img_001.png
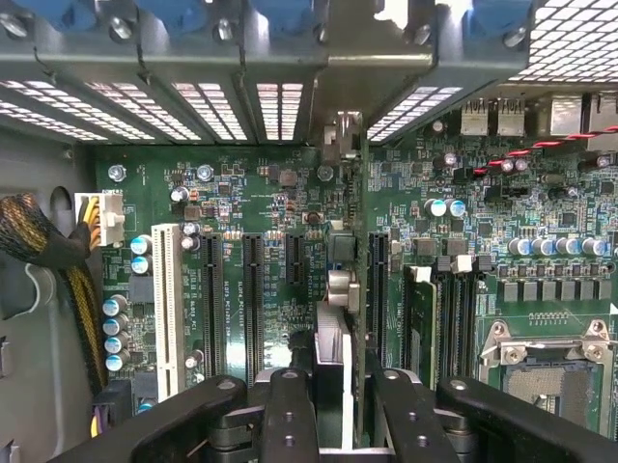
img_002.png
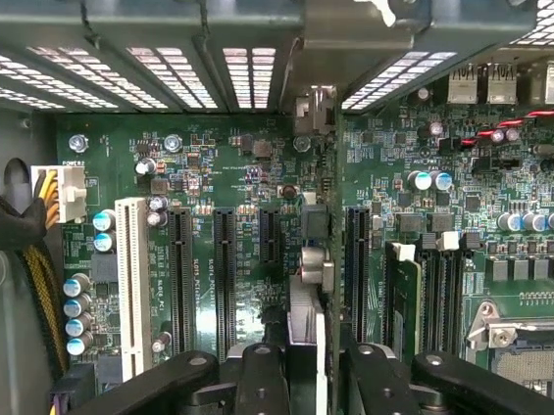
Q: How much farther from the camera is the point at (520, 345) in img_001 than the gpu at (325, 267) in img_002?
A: 0.070 metres.
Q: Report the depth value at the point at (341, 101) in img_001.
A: ~0.109 metres.
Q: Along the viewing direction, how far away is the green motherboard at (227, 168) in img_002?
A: ~0.178 metres.
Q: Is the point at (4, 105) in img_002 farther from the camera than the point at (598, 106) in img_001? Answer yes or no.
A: No.
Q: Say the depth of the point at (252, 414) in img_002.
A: ~0.077 metres.
